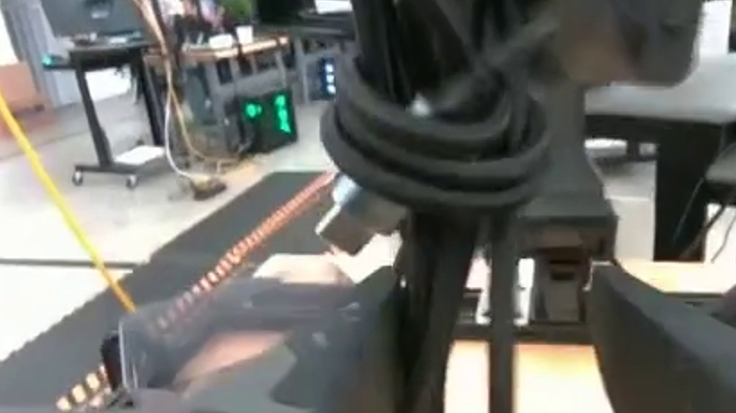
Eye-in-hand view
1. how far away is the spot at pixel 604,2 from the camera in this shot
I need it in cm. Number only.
9.9
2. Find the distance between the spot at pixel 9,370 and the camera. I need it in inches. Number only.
87.6
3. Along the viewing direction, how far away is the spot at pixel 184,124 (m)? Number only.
4.656
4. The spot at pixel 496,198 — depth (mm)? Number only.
90
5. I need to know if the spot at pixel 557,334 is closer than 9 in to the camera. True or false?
False
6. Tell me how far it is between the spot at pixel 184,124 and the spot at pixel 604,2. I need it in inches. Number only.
189.5
